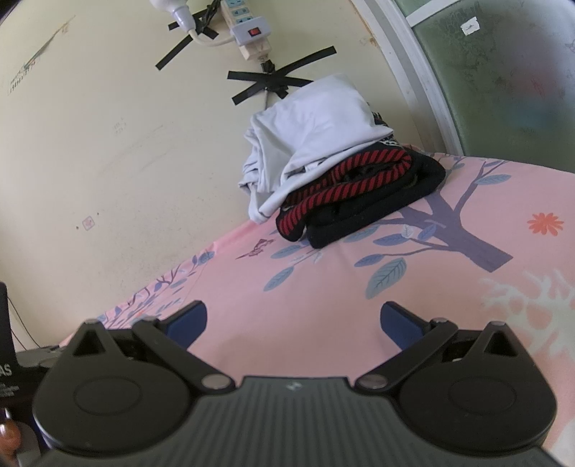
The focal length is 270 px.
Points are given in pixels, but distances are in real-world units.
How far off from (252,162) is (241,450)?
1.325 ft

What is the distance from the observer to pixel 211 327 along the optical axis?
0.264 metres

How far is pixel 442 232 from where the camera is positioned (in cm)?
21.1

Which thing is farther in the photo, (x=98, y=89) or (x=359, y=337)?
(x=98, y=89)

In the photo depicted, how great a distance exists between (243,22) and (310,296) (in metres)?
0.463

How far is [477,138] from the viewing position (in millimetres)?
390

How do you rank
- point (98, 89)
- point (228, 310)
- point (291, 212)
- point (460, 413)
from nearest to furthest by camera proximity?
point (460, 413)
point (228, 310)
point (291, 212)
point (98, 89)

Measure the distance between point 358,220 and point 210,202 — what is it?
1.074ft

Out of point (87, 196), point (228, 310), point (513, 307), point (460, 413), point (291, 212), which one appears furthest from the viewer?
point (87, 196)

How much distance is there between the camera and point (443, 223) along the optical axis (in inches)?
8.69

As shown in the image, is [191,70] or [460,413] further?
[191,70]

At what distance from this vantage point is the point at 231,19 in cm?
36.8

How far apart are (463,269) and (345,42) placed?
1.743 feet

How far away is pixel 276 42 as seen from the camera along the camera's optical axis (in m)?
0.438

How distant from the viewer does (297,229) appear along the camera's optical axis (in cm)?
34.0

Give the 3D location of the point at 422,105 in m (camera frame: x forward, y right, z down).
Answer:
(0.470, 0.266, -0.276)

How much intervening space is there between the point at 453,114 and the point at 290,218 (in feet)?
1.267

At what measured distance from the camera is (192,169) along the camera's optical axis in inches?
19.28

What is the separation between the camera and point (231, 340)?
22.6cm

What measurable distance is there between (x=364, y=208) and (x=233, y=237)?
310 millimetres

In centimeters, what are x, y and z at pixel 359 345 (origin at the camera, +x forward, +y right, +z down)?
(15.6, 4.0, 6.9)

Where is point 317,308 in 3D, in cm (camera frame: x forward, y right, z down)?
(21.0, 1.7, 5.8)

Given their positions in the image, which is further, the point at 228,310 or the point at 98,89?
the point at 98,89
